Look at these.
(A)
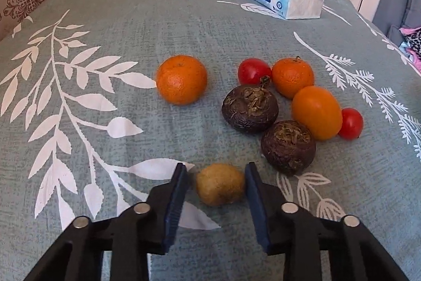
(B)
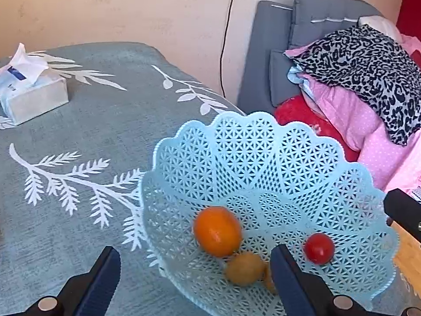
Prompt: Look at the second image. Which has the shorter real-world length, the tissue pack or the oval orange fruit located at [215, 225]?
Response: the oval orange fruit

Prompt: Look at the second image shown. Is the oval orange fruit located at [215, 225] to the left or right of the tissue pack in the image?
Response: right

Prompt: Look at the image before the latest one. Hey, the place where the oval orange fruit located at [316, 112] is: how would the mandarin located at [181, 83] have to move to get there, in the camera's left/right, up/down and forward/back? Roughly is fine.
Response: right: 96mm, then down: 20mm, then back: 7mm

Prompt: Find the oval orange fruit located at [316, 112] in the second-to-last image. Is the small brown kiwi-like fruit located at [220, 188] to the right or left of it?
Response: left

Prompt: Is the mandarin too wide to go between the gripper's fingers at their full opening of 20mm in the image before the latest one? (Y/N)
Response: Y

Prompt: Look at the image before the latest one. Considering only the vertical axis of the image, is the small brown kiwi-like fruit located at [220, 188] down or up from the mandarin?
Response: down

